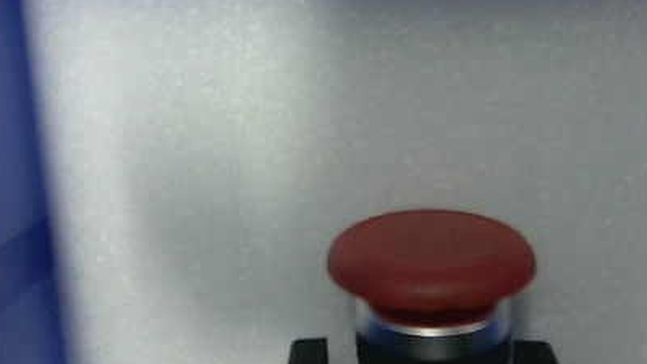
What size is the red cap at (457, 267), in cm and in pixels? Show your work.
Physical size ≈ 3.7 cm
Opposite edges: (329, 267), (534, 267)
Apparent size = 534 − 329 = 205 px
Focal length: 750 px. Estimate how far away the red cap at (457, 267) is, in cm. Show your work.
Depth = focal length × physical size ÷ apparent size = 750 × 3.7 ÷ 205 = 13.5 cm
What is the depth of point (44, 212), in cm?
15.7
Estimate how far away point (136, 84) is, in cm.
15.4
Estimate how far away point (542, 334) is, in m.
0.163
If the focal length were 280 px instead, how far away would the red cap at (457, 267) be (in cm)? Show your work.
Depth = focal length × physical size ÷ apparent size = 280 × 3.7 ÷ 205 = 5.1 cm
